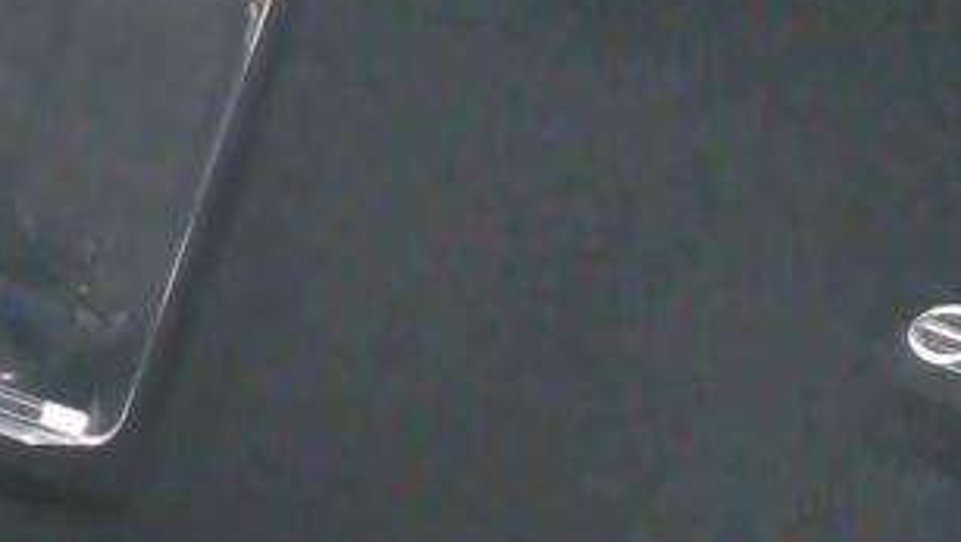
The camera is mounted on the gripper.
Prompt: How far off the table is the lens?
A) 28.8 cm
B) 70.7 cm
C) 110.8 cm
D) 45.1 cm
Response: A) 28.8 cm

